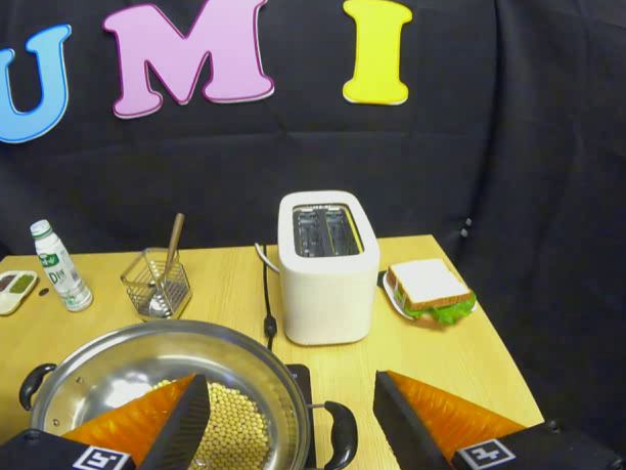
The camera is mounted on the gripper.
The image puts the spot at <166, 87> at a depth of 0.619 meters.
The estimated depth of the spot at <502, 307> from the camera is 0.868 meters.
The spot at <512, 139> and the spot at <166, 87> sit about 0.880 meters from each other.
